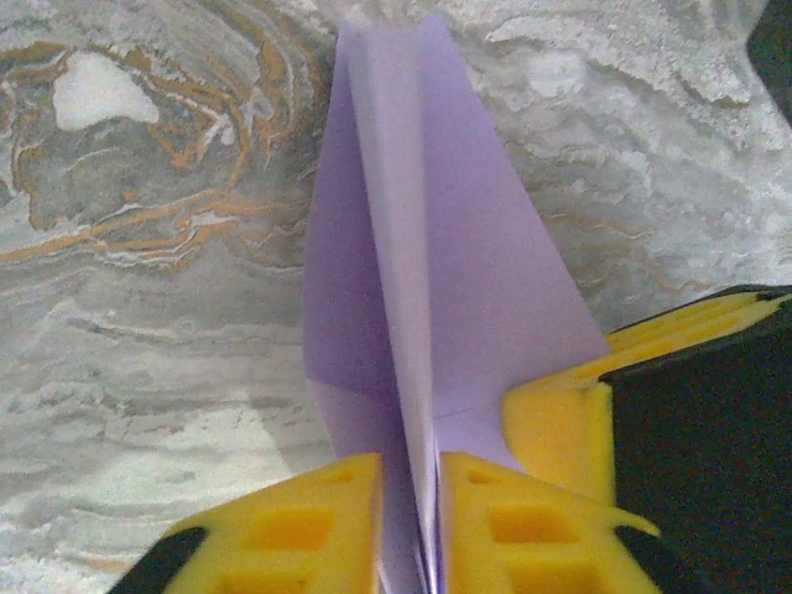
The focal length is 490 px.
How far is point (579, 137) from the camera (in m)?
0.16
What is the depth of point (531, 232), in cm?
15.0
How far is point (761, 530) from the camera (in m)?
0.08
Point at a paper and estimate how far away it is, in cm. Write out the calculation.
Position in the image: (443, 302)
Endpoints: (304, 339), (555, 250)
Apparent size = √((555 - 304)² + (339 - 250)²) = 266 px
True size ≈ 8.1 cm
Depth = focal length × true size / apparent size = 490 × 8.1 / 266 = 14.9 cm
